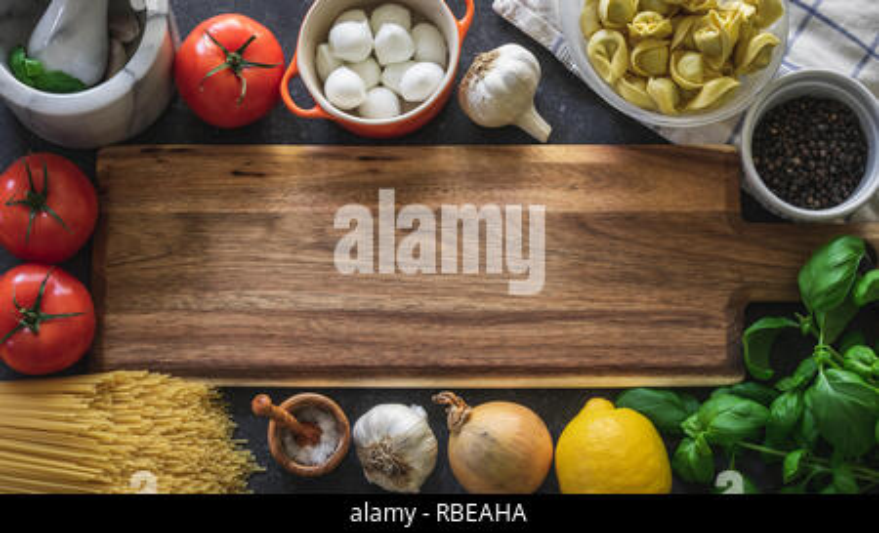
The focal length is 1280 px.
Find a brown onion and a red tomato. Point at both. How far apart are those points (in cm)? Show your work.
Brown onion: at (497, 446), depth: about 80.5 cm
Red tomato: at (229, 71), depth: about 81.7 cm
Gap in the image plane: about 29.2 cm
Depth gap = 81.7 - 80.5 = 1.2 cm
Distance = sqrt(gap in the image plane^2 + depth gap^2) = sqrt(29.2^2 + 1.2^2) = 29.2 cm
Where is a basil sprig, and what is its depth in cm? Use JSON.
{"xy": [41, 75], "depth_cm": 80.6}
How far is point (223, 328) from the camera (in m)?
0.845
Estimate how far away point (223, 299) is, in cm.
84.7
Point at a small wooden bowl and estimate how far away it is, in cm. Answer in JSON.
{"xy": [280, 432], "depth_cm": 83.6}
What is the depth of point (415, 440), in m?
0.817
